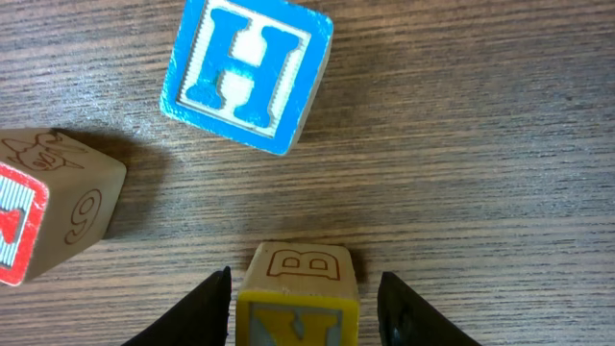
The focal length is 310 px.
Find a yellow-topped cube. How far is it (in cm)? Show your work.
Position in the image: (299, 292)
Edges: (238, 293), (357, 293)
Size in pixels = 357 - 238 = 119 px
Physical size: about 3.0 cm
Distance = focal length * physical size / size in pixels = 310 * 3.0 / 119 = 7.8 cm
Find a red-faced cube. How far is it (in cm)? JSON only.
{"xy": [38, 206], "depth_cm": 7.5}
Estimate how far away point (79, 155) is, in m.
0.094
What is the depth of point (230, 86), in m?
0.069
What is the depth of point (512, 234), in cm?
10.2
